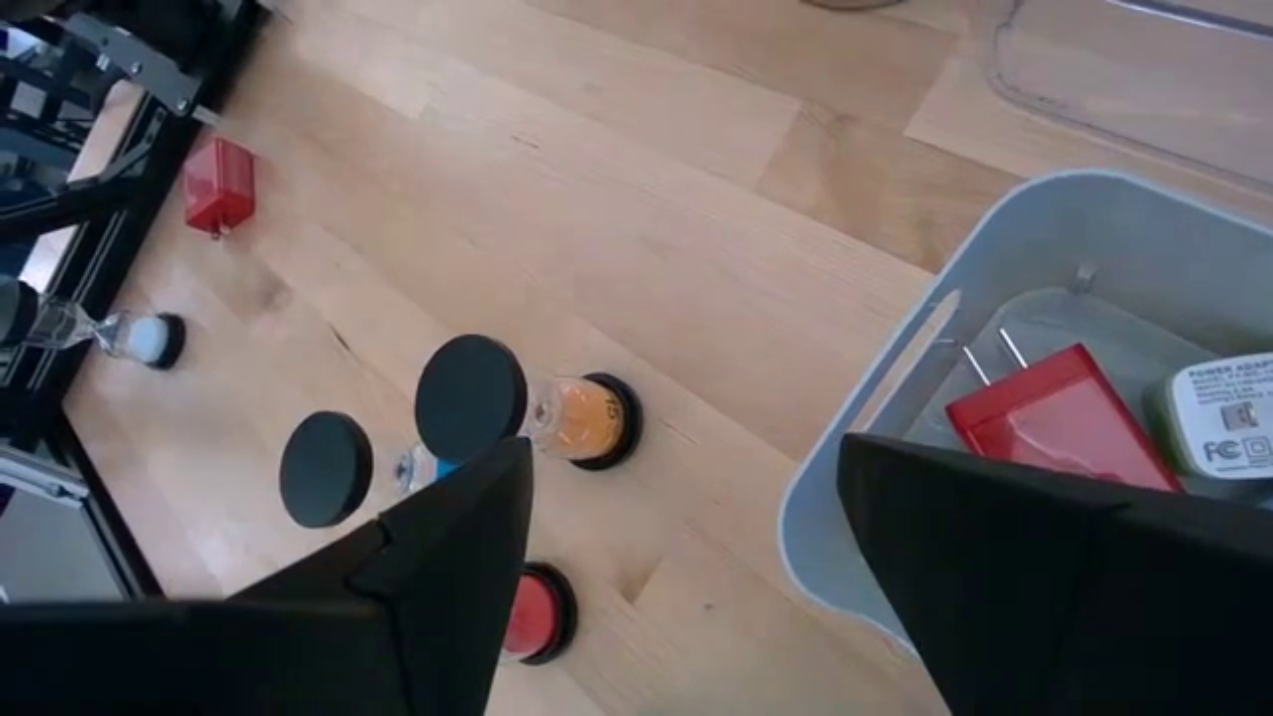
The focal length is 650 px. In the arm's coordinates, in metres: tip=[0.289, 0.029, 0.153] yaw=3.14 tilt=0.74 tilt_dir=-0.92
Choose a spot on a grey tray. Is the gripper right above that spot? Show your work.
Grey tray: pixel (812, 522)
Going straight down, the gripper lands at: (821, 476)
Error right in the picture ≈ -0.008 m
Error up in the picture ≈ -0.013 m
Picture right, in the arm's axes = (cos(yaw), sin(yaw)) = (cos(3.14), sin(3.14)) = (-1.000, 0.002)
Picture up, in the arm's axes = (-sin(yaw), cos(yaw)) = (-0.002, -1.000)
Move = error right * picture right + error up * picture up = -0.008 * (-1.000, 0.002) + (-0.013) * (-0.002, -1.000) = (0.008, 0.013) m
Target = tip + move = (0.289, 0.029) + (0.008, 0.013) = (0.297, 0.042) m
Distance to move = sqrt(0.008^2 + 0.013^2) = 0.015 m
Lined up (within 0.02 m)? 0.015 < 0.02, so yes
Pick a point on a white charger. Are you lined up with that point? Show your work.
White charger: pixel (1224, 406)
Going straight down, the gripper lands at: (821, 476)
Error right in the picture ≈ 0.100 m
Error up in the picture ≈ 0.018 m
Picture right, in the arm's axes = (cos(yaw), sin(yaw)) = (cos(3.14), sin(3.14)) = (-1.000, 0.002)
Picture up, in the arm's axes = (-sin(yaw), cos(yaw)) = (-0.002, -1.000)
Move = error right * picture right + error up * picture up = 0.100 * (-1.000, 0.002) + 0.018 * (-0.002, -1.000) = (-0.100, -0.018) m
Target = tip + move = (0.289, 0.029) + (-0.100, -0.018) = (0.189, 0.011) m
Distance to move = sqrt((-0.100)^2 + (-0.018)^2) = 0.102 m
Lined up (within 0.02 m)? 0.102 >= 0.02, so no
